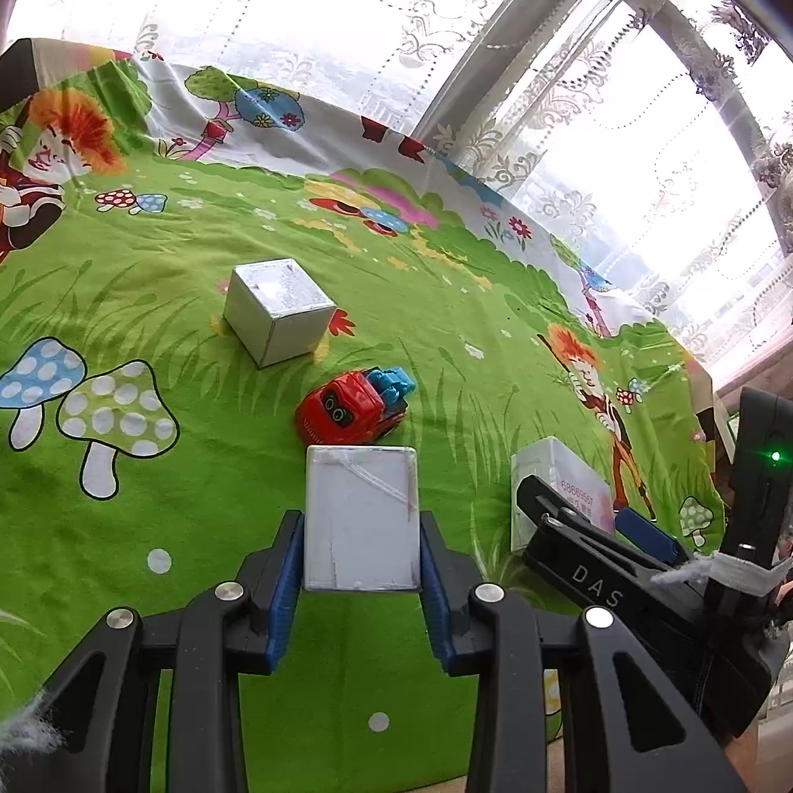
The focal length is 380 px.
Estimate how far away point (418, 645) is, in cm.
14.9
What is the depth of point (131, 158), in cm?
24.3
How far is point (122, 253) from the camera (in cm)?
18.7
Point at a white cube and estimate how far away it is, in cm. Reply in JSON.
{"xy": [278, 310], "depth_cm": 16.7}
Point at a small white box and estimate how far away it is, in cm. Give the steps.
Location: (362, 519)
Endpoints: (361, 591), (362, 445)
Size in pixels = √((362 - 361)² + (591 - 445)²) = 146 px
Actual size ≈ 4.4 cm
Depth = focal length × actual size / size in pixels = 380 × 4.4 / 146 = 11.5 cm
